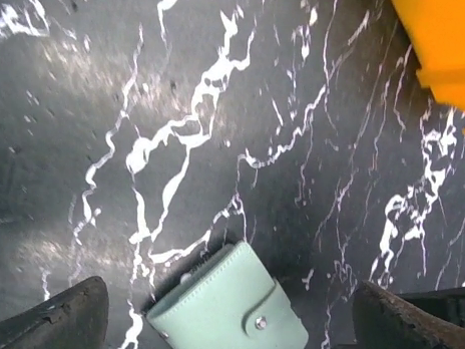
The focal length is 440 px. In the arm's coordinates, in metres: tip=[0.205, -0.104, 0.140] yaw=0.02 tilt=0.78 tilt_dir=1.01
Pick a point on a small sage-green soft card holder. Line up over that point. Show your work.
Small sage-green soft card holder: at (226, 322)
Spot straight below the gripper: (130, 215)
Offset right in the picture ≈ 0.055 m
Offset up in the picture ≈ -0.074 m
Picture right, in the arm's axes = (cos(yaw), sin(yaw)) = (cos(0.02), sin(0.02)) = (1.000, 0.020)
Picture up, in the arm's axes = (-sin(yaw), cos(yaw)) = (-0.020, 1.000)
Move = offset right * picture right + offset up * picture up = 0.055 * (1.000, 0.020) + (-0.074) * (-0.020, 1.000) = (0.056, -0.073) m
Goal = tip + move = (0.205, -0.104) + (0.056, -0.073) = (0.261, -0.177) m
Length of the move = sqrt(0.056^2 + (-0.073)^2) = 0.092 m
Already lined up (within 0.02 m)? 0.092 >= 0.02, so no
